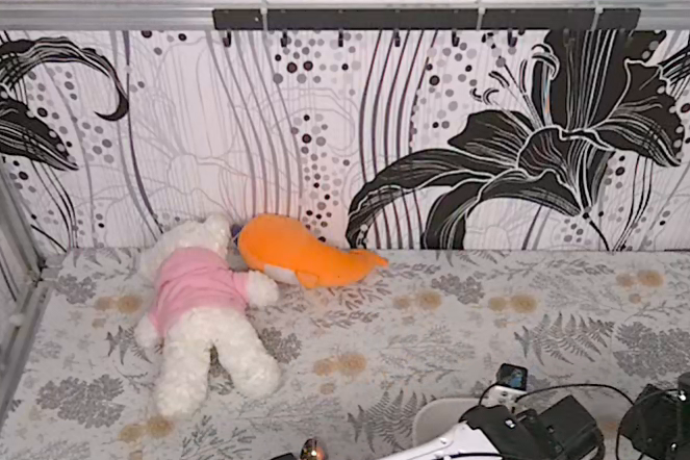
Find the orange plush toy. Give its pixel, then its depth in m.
(278, 244), 1.169 m
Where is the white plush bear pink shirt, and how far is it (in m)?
(199, 306), 1.047 m
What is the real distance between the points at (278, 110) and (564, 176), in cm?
44.5
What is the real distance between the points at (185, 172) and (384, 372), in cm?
42.8
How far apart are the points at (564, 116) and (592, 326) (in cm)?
31.3
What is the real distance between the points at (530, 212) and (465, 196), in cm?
11.0
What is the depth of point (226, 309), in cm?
105.8
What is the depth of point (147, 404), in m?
1.062
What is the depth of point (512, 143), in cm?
111.7
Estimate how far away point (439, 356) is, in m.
1.116
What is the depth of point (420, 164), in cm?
114.7
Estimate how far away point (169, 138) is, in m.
1.102
